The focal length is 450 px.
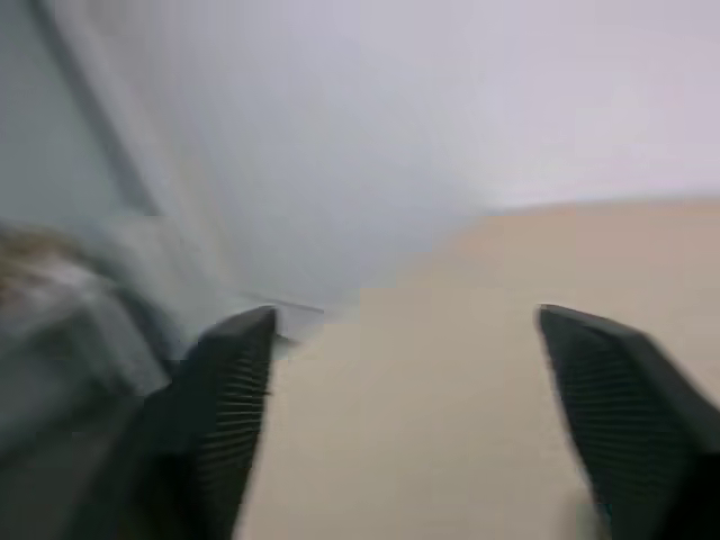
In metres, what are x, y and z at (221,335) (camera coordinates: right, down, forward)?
(-0.024, 0.012, 0.080)

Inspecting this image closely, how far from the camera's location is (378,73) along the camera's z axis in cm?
89.2

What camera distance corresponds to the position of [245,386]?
79 millimetres

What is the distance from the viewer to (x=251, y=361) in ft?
0.28

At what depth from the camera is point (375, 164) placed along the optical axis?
1005 millimetres

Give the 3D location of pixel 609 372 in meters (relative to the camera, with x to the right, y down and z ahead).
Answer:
(0.044, 0.017, 0.075)

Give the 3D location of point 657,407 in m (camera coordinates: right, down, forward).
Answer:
(0.045, 0.020, 0.065)

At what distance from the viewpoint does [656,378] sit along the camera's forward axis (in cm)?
6.7

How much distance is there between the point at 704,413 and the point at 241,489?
0.07 meters

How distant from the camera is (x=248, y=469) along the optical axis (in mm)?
78

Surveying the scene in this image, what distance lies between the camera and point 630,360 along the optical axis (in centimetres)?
7.1

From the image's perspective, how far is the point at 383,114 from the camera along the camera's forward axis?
3.044ft

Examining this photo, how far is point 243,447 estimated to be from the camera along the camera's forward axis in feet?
0.25
